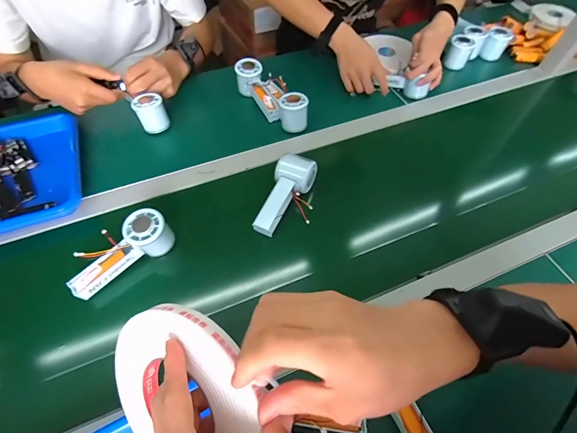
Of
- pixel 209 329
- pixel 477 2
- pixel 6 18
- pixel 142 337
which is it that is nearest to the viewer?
pixel 209 329

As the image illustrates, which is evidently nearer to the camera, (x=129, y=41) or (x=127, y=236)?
(x=127, y=236)

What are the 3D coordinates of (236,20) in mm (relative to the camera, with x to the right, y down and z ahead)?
(-199, -748, 1187)

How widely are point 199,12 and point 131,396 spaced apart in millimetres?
860

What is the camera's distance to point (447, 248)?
4.383 ft

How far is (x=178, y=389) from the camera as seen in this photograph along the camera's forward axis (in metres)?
0.209

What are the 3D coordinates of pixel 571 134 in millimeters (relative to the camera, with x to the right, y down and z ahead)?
(1221, -354, 1342)

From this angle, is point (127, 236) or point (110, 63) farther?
point (110, 63)

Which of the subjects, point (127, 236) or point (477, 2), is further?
point (477, 2)

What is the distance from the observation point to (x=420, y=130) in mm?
1277

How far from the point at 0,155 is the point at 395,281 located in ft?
4.386

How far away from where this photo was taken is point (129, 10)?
738mm

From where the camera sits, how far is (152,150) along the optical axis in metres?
0.679

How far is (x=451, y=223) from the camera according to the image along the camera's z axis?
1.361 metres

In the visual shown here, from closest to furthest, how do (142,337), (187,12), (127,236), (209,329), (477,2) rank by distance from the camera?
(209,329) < (142,337) < (127,236) < (187,12) < (477,2)

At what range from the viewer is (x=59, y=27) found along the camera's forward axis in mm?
701

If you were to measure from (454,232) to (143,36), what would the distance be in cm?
134.4

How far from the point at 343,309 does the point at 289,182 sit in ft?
1.122

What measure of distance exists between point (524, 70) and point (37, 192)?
3.551ft

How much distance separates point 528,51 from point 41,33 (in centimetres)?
115.7

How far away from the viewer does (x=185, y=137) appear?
0.702 meters

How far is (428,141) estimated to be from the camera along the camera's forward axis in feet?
4.241

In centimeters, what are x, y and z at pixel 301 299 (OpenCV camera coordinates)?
(0.9, 5.7, 21.4)
